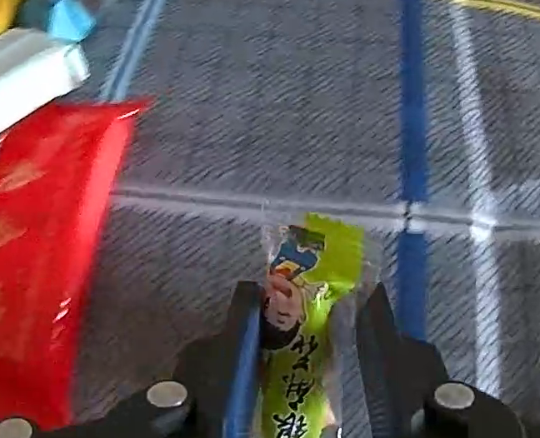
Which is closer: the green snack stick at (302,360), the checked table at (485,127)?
green snack stick
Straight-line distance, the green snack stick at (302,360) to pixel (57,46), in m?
0.119
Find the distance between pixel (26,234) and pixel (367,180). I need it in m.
0.102
